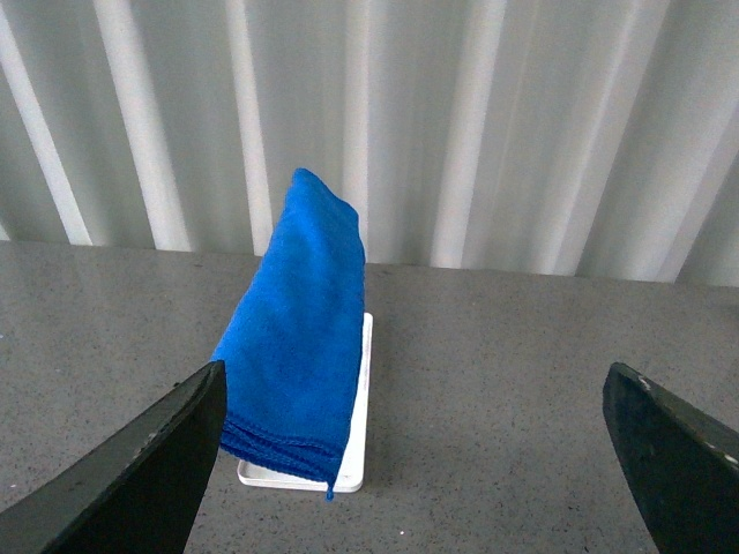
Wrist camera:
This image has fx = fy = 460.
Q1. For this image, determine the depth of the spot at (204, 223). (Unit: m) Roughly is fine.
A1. 0.72 m

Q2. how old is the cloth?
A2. Can't tell its age from a photo.

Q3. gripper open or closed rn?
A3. The gripper is open, with its two jaws far apart.

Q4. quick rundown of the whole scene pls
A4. A blue cloth is draped over a white object with a flat, rounded-corner base, standing left of center on a dark grey speckled surface. Behind it is a pale grey backdrop with vertical folds or ridges. Black gripper jaws show at the lower left and right edges, and the right side of the surface is clear.

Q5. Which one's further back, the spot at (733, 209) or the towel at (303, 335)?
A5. the spot at (733, 209)

